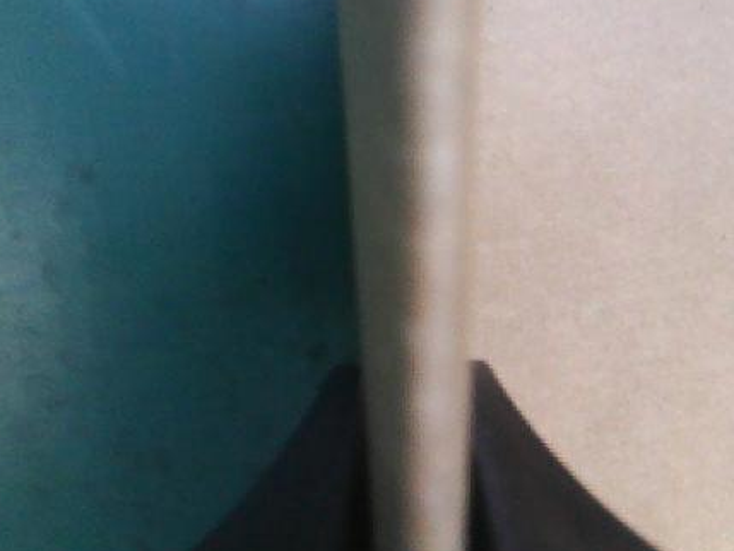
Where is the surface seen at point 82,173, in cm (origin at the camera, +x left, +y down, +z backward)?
(5.5, -2.0, -16.6)

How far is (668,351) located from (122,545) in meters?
0.126

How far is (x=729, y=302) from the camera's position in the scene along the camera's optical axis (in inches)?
7.34

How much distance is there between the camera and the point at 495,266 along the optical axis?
0.179 m

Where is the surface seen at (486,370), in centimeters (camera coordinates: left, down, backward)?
(-1.6, 1.3, -11.3)

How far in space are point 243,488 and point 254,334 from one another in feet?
0.115

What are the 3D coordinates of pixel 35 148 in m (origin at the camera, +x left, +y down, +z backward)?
(0.063, -0.025, -0.164)

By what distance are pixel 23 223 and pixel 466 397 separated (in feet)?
0.347

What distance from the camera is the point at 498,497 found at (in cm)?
8.4

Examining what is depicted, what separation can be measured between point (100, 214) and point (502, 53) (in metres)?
0.086

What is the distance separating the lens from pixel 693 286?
18.5 centimetres

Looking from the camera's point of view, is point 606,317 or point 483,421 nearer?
point 483,421

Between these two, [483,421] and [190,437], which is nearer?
[483,421]

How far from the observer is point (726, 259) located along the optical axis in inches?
7.22

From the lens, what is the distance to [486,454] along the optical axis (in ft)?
0.301

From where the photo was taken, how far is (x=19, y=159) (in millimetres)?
165

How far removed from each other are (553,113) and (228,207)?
6.9cm

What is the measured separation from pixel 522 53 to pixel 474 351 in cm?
6.4

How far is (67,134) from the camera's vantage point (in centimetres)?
16.3

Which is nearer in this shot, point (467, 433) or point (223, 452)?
point (467, 433)

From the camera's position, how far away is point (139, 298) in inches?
6.85
